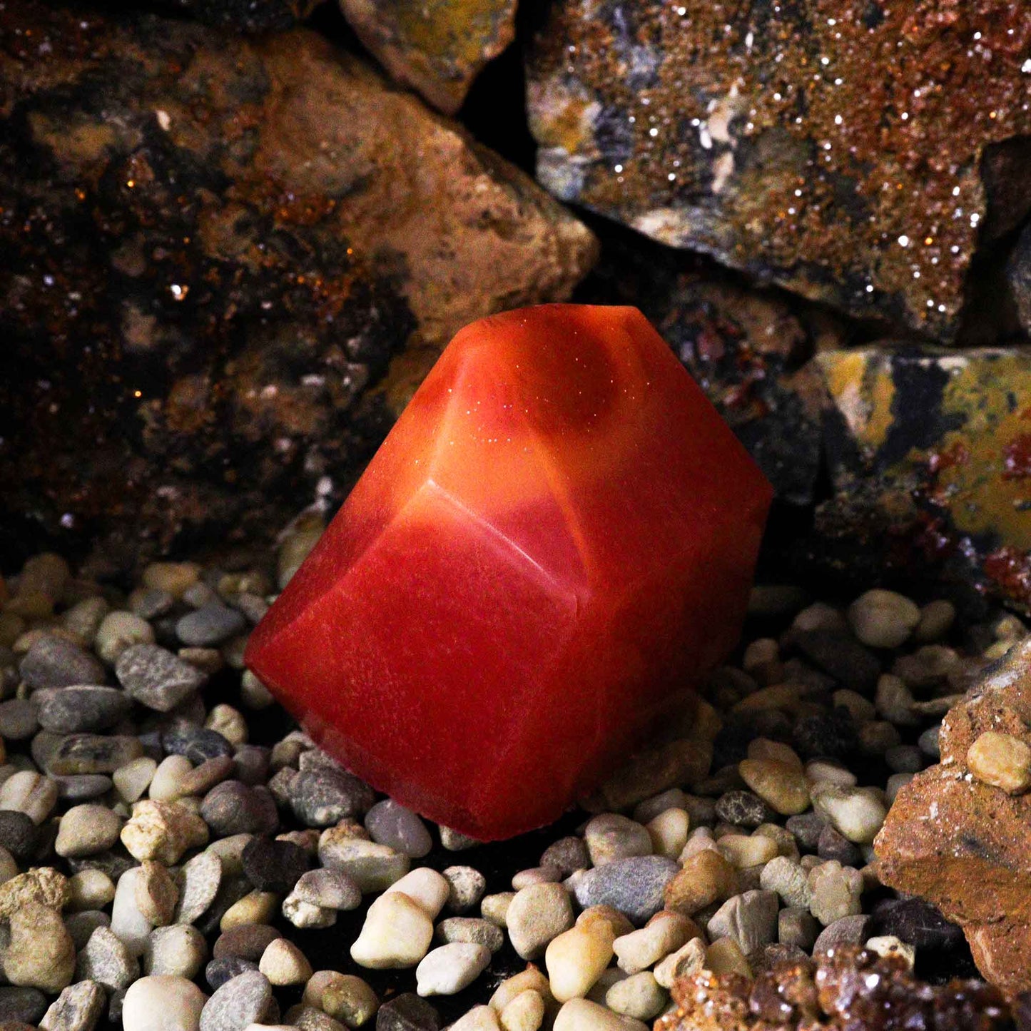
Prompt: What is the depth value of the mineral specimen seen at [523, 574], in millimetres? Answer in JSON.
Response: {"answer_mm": 240}

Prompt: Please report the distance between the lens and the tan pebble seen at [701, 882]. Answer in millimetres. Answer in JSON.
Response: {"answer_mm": 241}

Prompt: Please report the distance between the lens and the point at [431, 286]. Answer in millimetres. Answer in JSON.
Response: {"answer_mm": 309}

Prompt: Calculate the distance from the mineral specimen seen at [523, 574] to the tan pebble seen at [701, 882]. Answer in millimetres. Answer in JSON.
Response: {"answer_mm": 45}

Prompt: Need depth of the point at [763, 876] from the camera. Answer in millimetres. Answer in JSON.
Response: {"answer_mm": 248}

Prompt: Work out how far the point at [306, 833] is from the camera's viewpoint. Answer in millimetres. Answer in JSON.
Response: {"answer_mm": 259}

